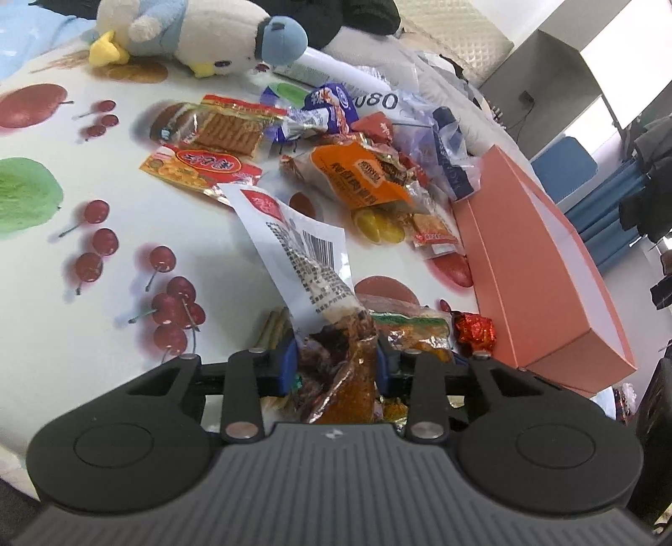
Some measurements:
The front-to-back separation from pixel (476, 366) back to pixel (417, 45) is 48.8 inches.
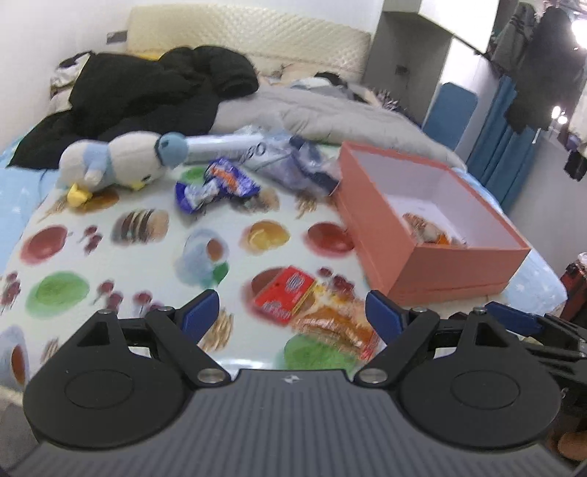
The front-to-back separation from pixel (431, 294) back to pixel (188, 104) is 11.5 inches.
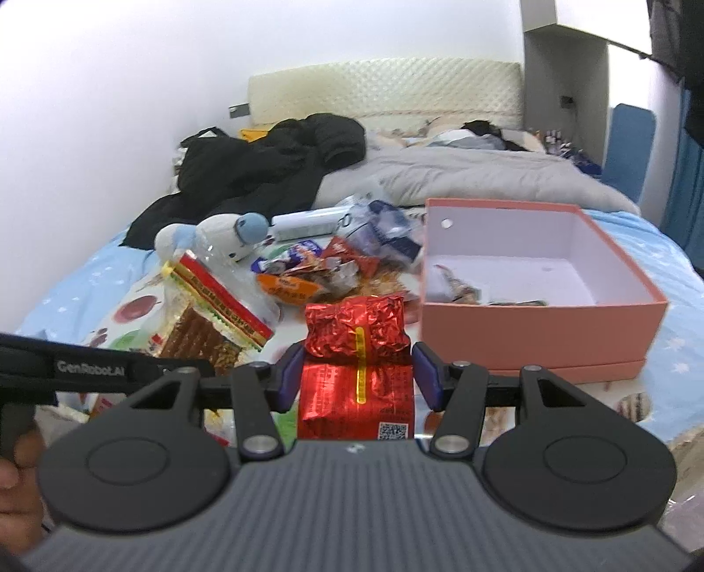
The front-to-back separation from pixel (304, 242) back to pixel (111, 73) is 15.2 inches.
